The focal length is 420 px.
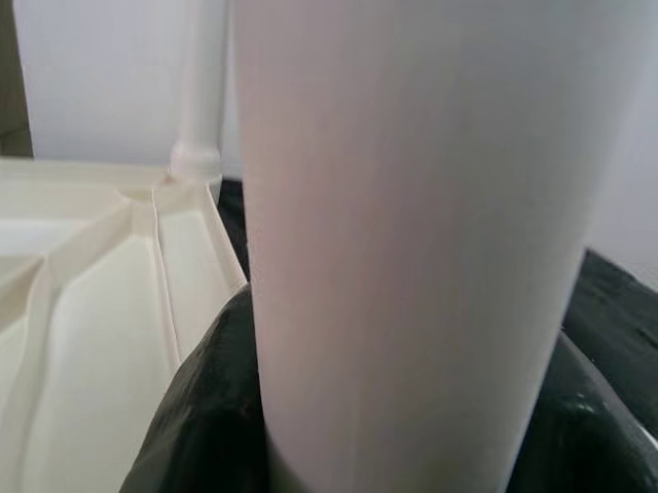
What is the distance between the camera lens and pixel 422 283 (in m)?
0.05

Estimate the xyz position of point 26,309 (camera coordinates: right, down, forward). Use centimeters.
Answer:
(-18.0, 4.0, 24.5)

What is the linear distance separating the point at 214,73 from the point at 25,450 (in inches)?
13.04

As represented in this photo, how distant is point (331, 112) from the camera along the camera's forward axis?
49 mm

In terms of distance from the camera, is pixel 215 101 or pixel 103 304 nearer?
pixel 103 304

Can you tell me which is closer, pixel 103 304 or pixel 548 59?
pixel 548 59

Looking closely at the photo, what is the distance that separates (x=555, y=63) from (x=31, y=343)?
0.28 meters

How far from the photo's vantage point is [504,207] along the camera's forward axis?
51 mm

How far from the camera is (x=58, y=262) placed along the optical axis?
279mm

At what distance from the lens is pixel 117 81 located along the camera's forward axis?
1.327 ft

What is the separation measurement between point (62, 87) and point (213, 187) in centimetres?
17.0

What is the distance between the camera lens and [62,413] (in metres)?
0.21

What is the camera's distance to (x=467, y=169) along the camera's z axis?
49 millimetres

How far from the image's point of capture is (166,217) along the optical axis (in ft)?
1.31

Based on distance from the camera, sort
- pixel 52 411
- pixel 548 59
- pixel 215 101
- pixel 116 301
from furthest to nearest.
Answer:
pixel 215 101 > pixel 116 301 > pixel 52 411 > pixel 548 59

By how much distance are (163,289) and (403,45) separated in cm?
30.0

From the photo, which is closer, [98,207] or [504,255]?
[504,255]

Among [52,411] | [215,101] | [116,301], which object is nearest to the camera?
[52,411]

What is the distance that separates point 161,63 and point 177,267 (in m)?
0.21

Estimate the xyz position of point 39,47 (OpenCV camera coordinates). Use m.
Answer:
(-0.271, -0.182, 0.388)

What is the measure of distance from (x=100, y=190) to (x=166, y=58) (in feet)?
0.47

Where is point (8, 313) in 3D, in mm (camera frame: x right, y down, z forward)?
(-182, 41, 235)

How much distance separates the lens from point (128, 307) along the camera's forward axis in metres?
0.28
